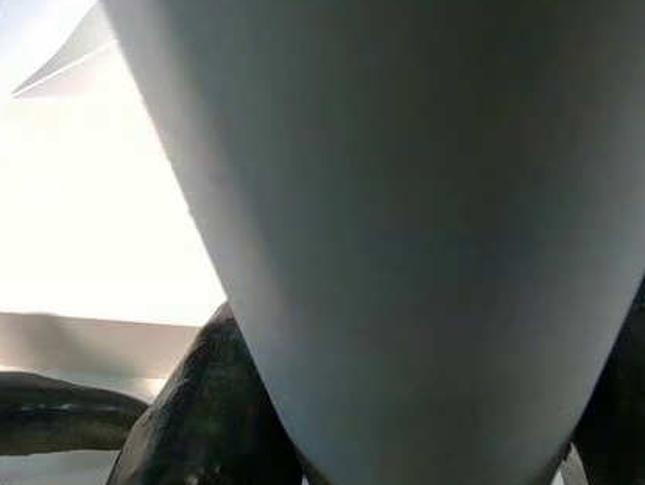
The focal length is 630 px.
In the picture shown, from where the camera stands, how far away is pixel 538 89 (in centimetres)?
4.3

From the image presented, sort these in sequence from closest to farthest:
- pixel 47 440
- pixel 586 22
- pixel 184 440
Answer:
pixel 586 22, pixel 184 440, pixel 47 440

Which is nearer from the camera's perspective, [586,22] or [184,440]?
[586,22]

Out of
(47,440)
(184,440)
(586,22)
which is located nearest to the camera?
(586,22)

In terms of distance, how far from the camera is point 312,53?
4.3 cm

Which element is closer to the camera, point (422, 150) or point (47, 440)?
point (422, 150)

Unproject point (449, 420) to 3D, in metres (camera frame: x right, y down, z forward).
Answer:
(0.011, 0.016, 0.057)

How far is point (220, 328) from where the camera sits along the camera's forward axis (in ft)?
0.233

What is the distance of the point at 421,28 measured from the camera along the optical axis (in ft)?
0.133

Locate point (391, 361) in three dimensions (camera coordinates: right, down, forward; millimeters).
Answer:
(6, 10, 53)

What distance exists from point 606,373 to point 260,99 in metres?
0.046

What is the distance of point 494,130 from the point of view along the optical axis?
0.045m

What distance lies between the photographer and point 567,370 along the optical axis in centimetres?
5.8

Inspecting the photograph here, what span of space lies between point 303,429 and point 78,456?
0.163 metres

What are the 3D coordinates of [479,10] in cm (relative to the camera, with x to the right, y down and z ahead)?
(1.0, -1.5, 3.9)

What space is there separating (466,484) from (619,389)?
0.018 meters

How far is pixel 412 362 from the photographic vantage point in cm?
5.3

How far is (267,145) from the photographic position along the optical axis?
0.050 meters

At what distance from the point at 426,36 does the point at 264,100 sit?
13mm

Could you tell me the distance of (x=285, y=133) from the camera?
48 mm

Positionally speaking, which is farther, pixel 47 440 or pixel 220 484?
pixel 47 440

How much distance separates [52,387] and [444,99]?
183mm
